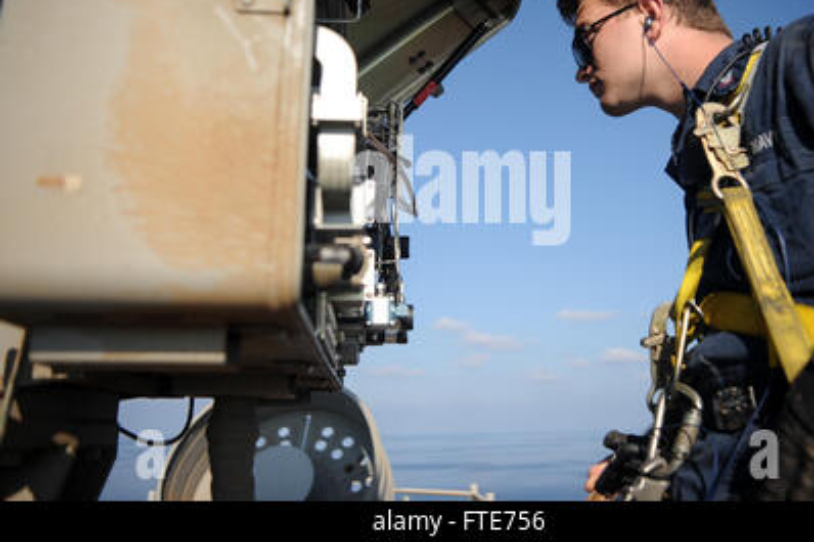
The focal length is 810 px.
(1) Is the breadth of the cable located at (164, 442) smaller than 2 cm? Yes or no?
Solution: yes
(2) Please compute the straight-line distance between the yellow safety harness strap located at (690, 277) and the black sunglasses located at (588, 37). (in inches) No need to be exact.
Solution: About 20 in apart.
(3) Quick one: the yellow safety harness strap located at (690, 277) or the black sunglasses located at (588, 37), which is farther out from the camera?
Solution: The black sunglasses, I'd say.
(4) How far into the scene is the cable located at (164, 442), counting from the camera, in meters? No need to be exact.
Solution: The camera is 1.50 m from the cable located at (164, 442).
